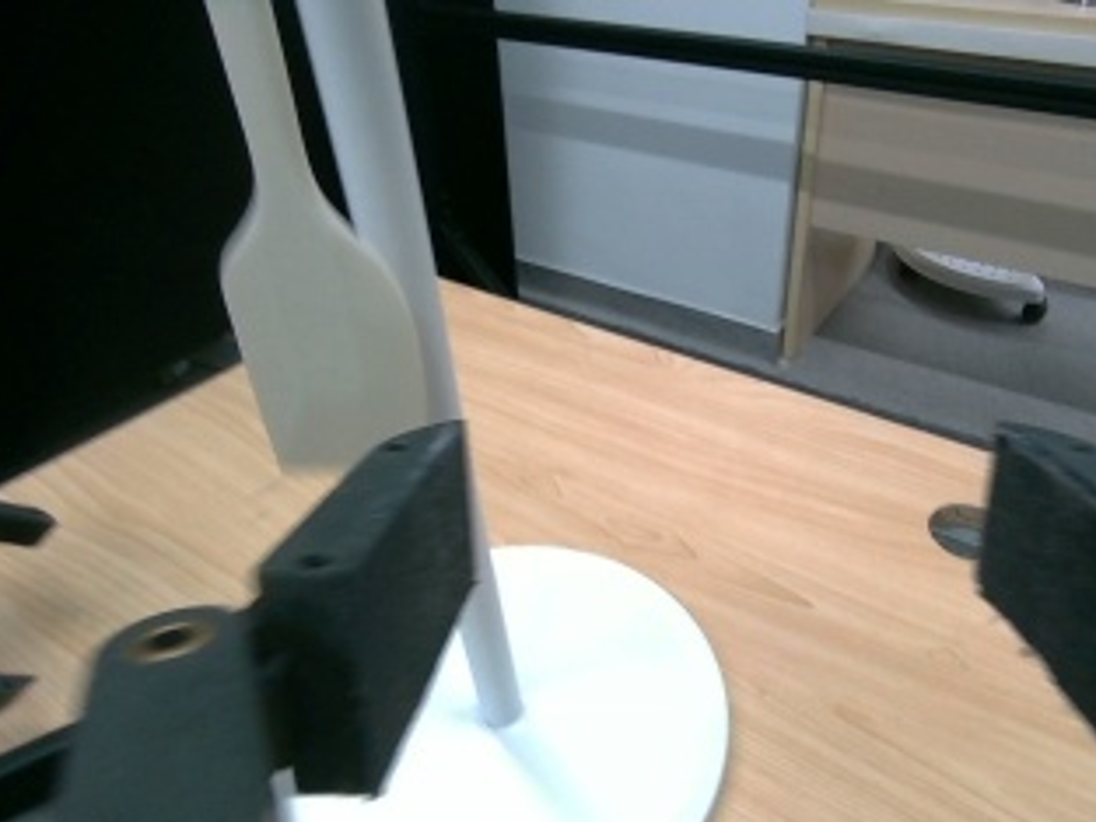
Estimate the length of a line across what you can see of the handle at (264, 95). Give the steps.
Actual size ≈ 1.1 cm
Endpoints: (236, 103), (290, 88)
Size in the image = √((290 - 236)² + (103 - 88)²) = 56 px
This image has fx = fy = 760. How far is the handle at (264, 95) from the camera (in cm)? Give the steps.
Depth = focal length × actual size / size in the image = 760 × 1.1 / 56 = 14.9 cm
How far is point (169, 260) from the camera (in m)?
1.423
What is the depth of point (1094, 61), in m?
1.143
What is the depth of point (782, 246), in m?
1.596
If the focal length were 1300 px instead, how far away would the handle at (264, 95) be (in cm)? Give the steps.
Depth = focal length × actual size / size in the image = 1300 × 1.1 / 56 = 25.5 cm
